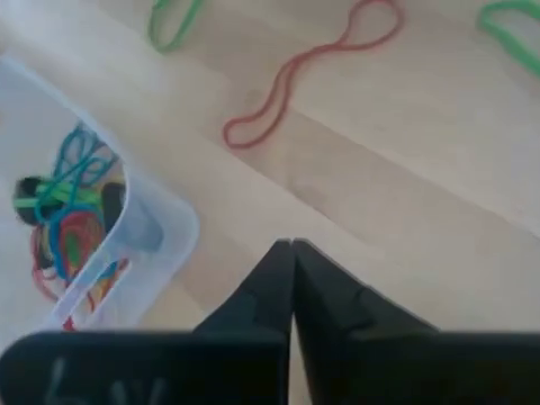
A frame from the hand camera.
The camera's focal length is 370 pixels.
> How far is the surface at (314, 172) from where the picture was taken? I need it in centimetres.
22.9 cm.
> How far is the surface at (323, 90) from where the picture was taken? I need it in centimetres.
24.3 cm.
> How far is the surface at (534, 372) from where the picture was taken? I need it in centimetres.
3.5 cm.
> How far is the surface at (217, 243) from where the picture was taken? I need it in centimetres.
24.1 cm.
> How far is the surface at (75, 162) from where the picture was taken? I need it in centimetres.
30.8 cm.
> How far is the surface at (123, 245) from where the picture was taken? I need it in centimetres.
18.4 cm.
